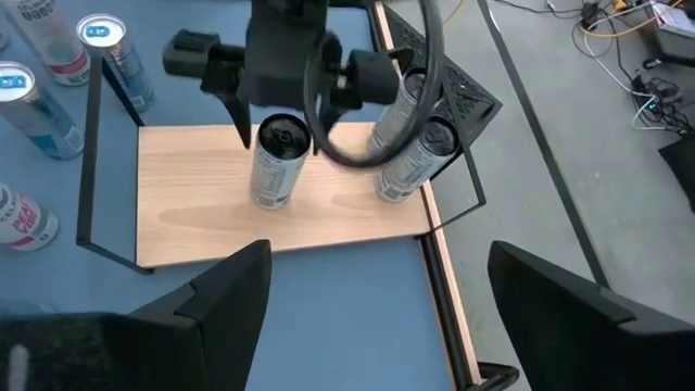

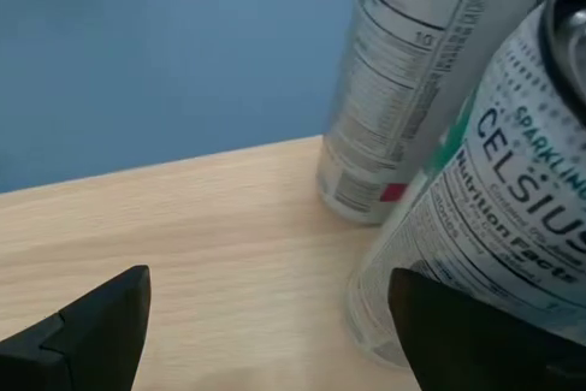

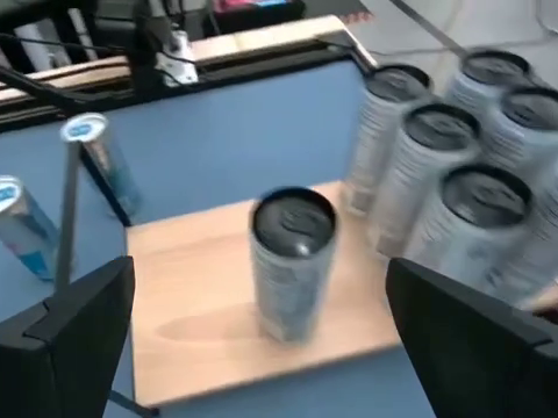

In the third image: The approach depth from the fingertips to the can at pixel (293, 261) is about 10.0cm.
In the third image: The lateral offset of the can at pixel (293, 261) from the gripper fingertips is 2.7cm right.
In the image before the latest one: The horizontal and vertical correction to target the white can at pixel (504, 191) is 4.3cm right and 3.3cm up.
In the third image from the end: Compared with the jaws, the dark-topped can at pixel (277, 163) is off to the left.
